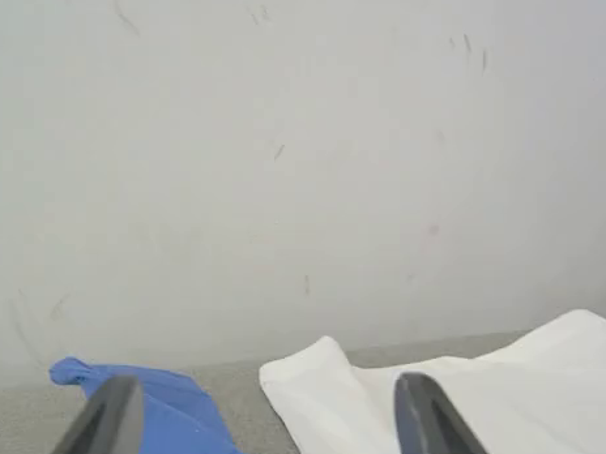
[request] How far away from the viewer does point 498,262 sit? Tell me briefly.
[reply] Maybe 67.0 centimetres.
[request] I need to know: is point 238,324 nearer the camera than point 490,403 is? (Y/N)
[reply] N
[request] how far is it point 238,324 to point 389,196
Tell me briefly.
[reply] Around 18.8 centimetres.
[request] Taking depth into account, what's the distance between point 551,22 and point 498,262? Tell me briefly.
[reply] I get 23.1 centimetres.
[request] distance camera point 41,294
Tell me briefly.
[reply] 55.9 centimetres, roughly.
